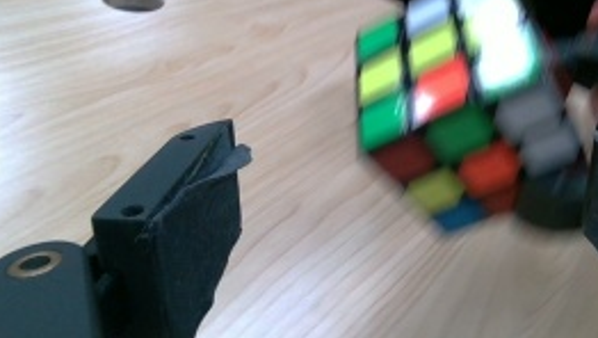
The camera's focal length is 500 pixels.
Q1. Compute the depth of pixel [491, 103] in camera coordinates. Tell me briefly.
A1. The range from the camera to pixel [491, 103] is 0.144 meters.

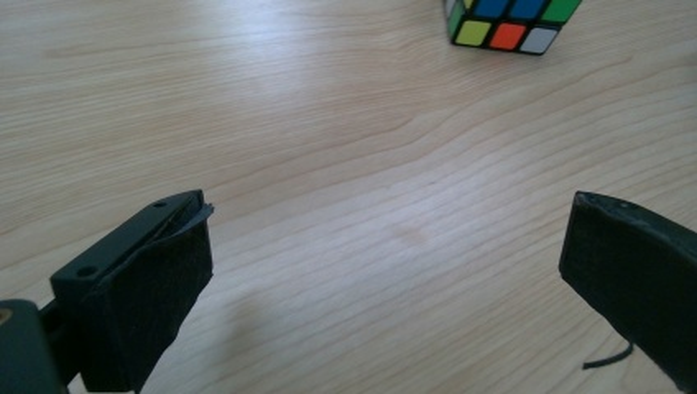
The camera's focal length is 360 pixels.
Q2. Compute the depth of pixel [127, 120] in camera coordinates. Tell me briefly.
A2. The range from the camera to pixel [127, 120] is 0.155 meters.

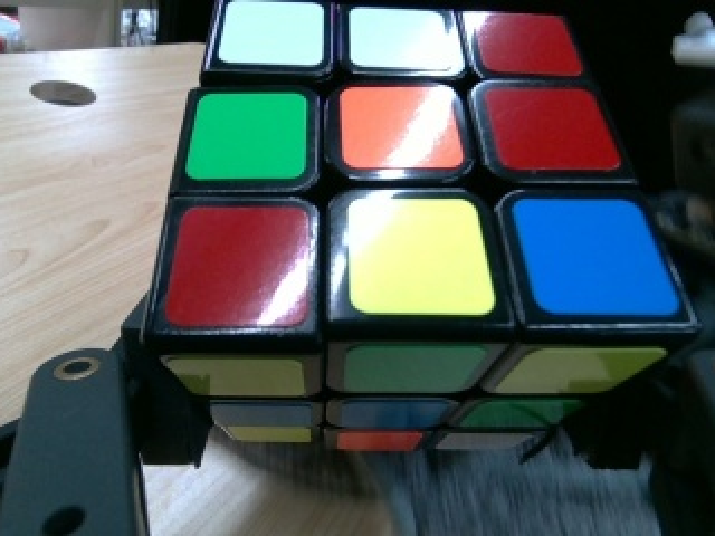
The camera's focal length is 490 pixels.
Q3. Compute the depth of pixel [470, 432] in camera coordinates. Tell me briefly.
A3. The range from the camera to pixel [470, 432] is 0.100 meters.

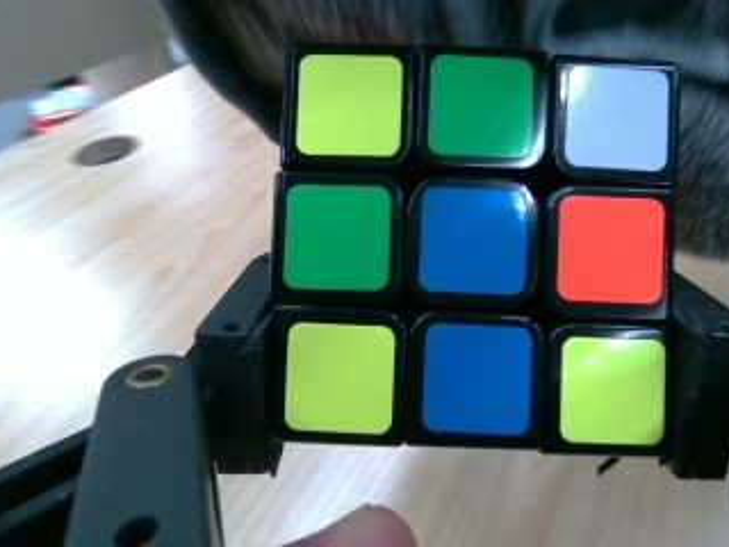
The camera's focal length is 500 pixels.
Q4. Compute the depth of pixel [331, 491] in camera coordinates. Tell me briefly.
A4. The range from the camera to pixel [331, 491] is 0.187 meters.

